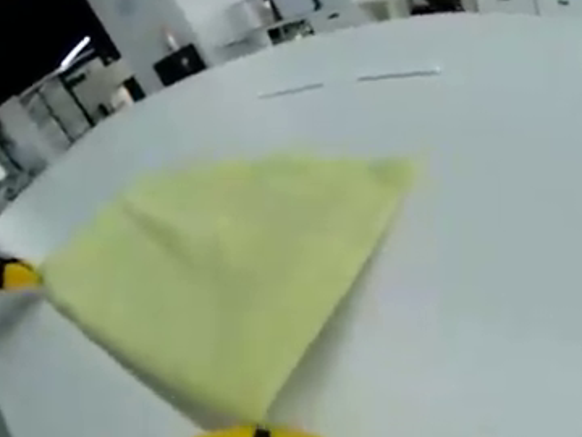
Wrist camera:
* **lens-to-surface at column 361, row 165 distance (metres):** 0.277
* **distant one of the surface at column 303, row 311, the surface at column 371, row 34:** surface at column 371, row 34
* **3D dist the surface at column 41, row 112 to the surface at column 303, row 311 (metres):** 6.492
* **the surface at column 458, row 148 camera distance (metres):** 0.256
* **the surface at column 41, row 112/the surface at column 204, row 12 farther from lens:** surface at column 41, row 112
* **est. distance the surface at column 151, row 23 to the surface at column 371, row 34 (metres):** 2.650
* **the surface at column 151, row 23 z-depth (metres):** 2.551
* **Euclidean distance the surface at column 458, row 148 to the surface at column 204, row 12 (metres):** 3.075
